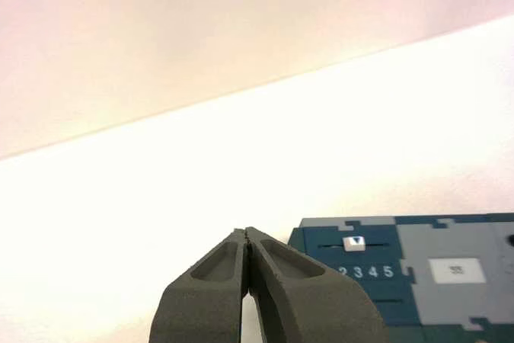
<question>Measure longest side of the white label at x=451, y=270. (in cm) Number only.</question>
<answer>5.2</answer>
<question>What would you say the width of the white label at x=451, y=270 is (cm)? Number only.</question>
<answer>2.5</answer>
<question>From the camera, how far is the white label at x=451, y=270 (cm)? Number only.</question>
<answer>33.8</answer>
